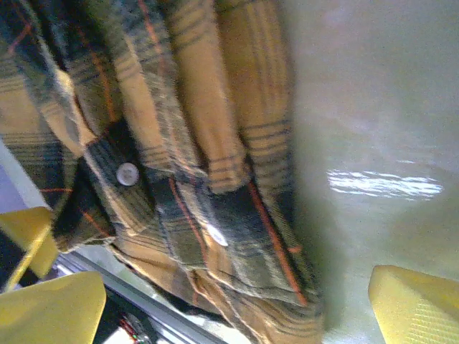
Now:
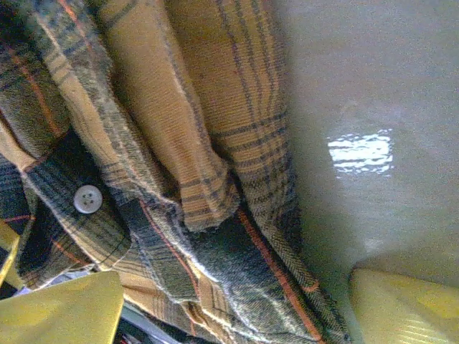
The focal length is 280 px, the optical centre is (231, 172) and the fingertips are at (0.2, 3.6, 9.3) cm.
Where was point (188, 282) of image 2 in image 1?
[199, 251]
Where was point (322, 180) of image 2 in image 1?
[312, 174]
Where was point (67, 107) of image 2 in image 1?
[122, 99]
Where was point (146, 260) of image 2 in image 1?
[165, 232]
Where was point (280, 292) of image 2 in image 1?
[272, 249]
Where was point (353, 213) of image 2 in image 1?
[333, 202]
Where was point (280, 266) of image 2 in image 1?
[274, 228]
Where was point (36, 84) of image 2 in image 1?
[106, 80]
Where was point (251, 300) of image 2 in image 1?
[250, 255]
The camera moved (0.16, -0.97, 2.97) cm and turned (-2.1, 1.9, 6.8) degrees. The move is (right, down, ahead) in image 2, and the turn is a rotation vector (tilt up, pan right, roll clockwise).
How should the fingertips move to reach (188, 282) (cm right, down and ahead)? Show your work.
Match in image 1: (199, 251)
Lens distortion: small
Without the rotation = (199, 251) rotated by (2.1, -1.9, -6.8) degrees = (199, 244)
Shift in y = 244 - 282 = -38 px
Pixels from centre = 244 - 172 = 72 px
Depth = (focal length * move down - pixels from centre * move ahead) / shift = (280 * (-0.97) - 72 * 2.97) / (-38) = (-271.6 - 213.84) / (-38) = -485.44 / (-38) = 12.8 cm
Right of the camera = (x - centre x) * depth / focal length = (188 - 231) * 12.8 / 280 = -2.0 cm
Down from the camera = (y - centre y) * depth / focal length = (282 - 172) * 12.8 / 280 = 5.0 cm
Offset = (right, down, depth) - fingertips = (-2.0, 5.0, 12.8) - (0.2, 3.6, 9.3) = (-2.2, 1.4, 3.5) cm
Between the fingers? no
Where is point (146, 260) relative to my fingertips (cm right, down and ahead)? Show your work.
Match in image 1: (165, 232)
Lens distortion: small
Without the rotation = (165, 232) rotated by (2.1, -1.9, -6.8) degrees = (163, 230)
Shift in y = 230 - 260 = -30 px
Pixels from centre = 230 - 172 = 58 px
Depth = (focal length * move down - pixels from centre * move ahead) / shift = (280 * (-0.97) - 58 * 2.97) / (-30) = (-271.6 - 172.26) / (-30) = -443.86 / (-30) = 14.8 cm
Right of the camera = (x - centre x) * depth / focal length = (146 - 231) * 14.8 / 280 = -4.5 cm
Down from the camera = (y - centre y) * depth / focal length = (260 - 172) * 14.8 / 280 = 4.7 cm
Offset = (right, down, depth) - fingertips = (-4.5, 4.7, 14.8) - (0.2, 3.6, 9.3) = (-4.7, 1.1, 5.5) cm
Between the fingers? no
